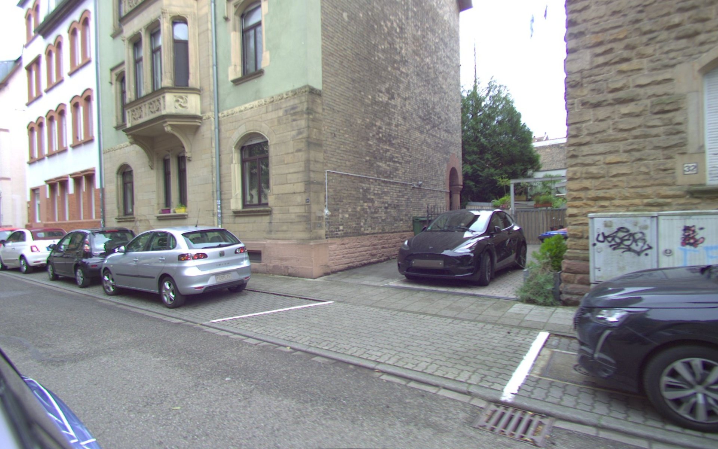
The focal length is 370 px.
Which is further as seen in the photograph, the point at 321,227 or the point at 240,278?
the point at 321,227

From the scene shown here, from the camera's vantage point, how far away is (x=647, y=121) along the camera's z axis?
17.1ft

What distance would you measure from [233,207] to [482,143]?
1878cm

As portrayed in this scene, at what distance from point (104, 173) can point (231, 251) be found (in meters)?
12.4

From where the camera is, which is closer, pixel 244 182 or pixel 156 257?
pixel 156 257

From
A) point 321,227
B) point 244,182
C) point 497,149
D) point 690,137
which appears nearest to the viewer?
point 690,137

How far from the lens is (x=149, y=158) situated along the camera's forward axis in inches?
517

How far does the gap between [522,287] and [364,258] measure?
500cm

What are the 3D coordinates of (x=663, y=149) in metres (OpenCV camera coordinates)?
(4.27, -0.99, 5.13)

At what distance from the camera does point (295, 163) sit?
9.32 meters

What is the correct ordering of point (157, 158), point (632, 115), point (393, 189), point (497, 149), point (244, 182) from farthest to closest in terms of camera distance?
point (497, 149) > point (157, 158) > point (393, 189) > point (244, 182) > point (632, 115)

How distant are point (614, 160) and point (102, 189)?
718 inches

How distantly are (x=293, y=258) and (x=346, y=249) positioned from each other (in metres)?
1.49

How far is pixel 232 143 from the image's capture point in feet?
35.4

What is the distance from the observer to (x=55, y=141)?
805 inches

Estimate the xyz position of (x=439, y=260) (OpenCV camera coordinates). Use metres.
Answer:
(1.71, 0.71, 7.41)

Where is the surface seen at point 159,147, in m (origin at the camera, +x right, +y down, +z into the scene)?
(-6.65, -2.54, 12.81)

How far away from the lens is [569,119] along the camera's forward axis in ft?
18.9

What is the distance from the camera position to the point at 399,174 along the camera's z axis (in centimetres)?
1260

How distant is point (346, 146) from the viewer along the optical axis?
10242 millimetres

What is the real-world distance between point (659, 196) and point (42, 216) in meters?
27.2

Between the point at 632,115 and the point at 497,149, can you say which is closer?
the point at 632,115

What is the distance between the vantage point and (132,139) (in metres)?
12.6
